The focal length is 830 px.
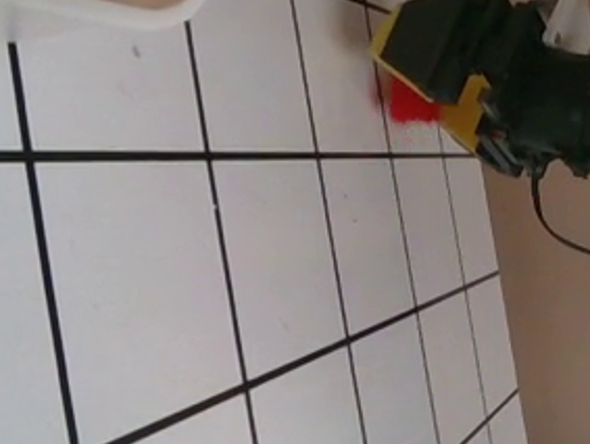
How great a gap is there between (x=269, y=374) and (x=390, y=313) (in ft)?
0.46

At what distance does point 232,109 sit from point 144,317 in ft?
0.38

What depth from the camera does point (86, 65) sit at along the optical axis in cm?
29.9

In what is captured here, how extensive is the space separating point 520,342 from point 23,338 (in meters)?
0.57

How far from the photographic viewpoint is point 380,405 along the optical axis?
0.46m

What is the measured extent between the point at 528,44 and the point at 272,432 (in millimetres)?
241

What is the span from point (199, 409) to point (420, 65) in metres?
0.22

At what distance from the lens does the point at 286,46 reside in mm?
431

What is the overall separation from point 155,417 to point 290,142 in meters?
0.17

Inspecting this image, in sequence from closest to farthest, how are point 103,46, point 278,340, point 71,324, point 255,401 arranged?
point 71,324
point 103,46
point 255,401
point 278,340

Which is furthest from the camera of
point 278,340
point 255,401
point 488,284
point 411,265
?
point 488,284

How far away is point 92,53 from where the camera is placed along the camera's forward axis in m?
0.30

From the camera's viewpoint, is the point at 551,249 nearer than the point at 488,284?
No

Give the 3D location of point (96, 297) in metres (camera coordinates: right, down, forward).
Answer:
(-0.068, 0.026, 0.288)

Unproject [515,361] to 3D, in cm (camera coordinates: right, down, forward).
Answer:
(20.1, 12.7, 74.4)

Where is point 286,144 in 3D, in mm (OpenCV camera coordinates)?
(-4, -39, 416)

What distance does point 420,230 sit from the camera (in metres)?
0.55

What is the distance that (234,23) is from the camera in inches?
15.39

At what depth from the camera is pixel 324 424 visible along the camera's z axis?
1.338ft

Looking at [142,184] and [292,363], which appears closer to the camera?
[142,184]

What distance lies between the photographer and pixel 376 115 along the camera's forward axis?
519mm

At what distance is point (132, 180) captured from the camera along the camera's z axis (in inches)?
12.26

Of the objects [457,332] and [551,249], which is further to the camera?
[551,249]
